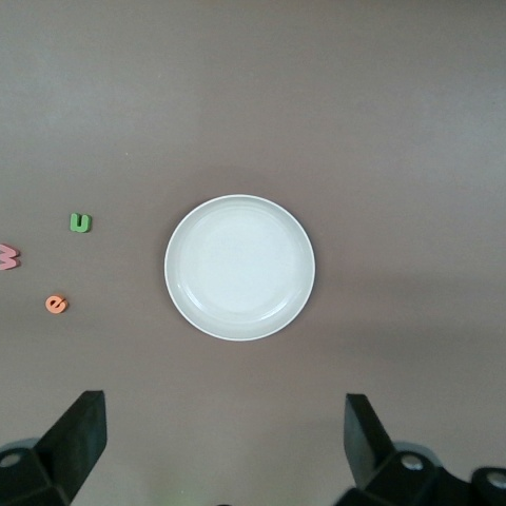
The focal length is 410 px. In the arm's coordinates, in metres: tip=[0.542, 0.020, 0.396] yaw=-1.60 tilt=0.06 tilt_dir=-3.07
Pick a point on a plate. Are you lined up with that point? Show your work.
Plate: at (239, 268)
Going straight down, the gripper lands at: (243, 248)
Offset right in the image ≈ -0.004 m
Offset up in the image ≈ -0.027 m
Image right, in the arm's axes = (cos(yaw), sin(yaw)) = (cos(-1.60), sin(-1.60)) = (-0.029, -1.000)
Image up, in the arm's axes = (-sin(yaw), cos(yaw)) = (1.000, -0.029)
Move = offset right × image right + offset up × image up = -0.004 × (-0.029, -1.000) + (-0.027) × (1.000, -0.029) = (-0.027, 0.005) m
New position = tip + move = (0.542, 0.020) + (-0.027, 0.005) = (0.515, 0.025) m
Distance to move = √((-0.027)² + 0.005²) = 0.027 m
Lined up (within 0.02 m)? 0.027 ≥ 0.02, so no
